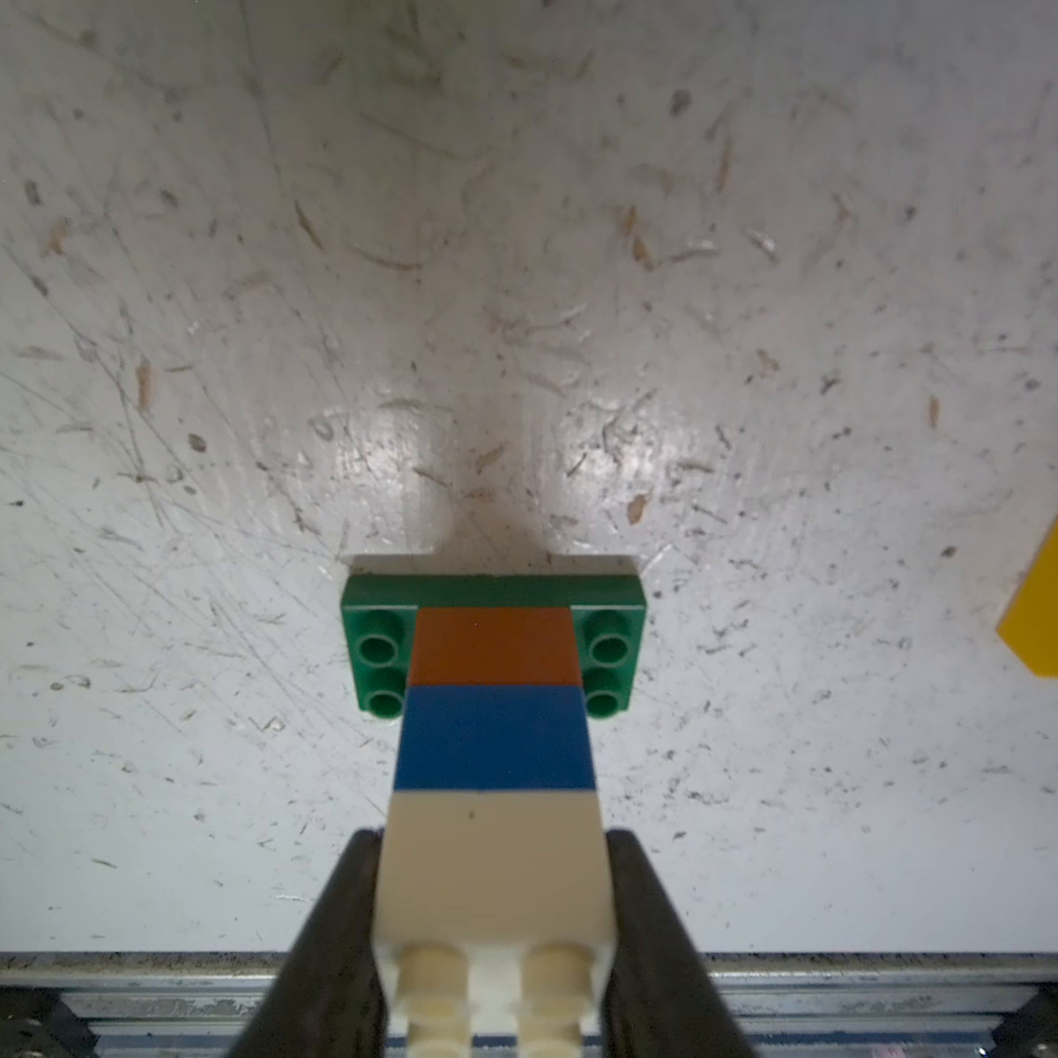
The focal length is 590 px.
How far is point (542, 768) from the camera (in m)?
0.089
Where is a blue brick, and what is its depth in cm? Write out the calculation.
Pixel: (482, 736)
Opposite edges: (400, 737), (588, 737)
Size in pixels = 588 − 400 = 188 px
Real size ≈ 3.0 cm
Distance = focal length × real size ÷ size in pixels = 590 × 3.0 ÷ 188 = 9.4 cm
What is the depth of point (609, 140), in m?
0.084
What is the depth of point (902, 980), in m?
0.238
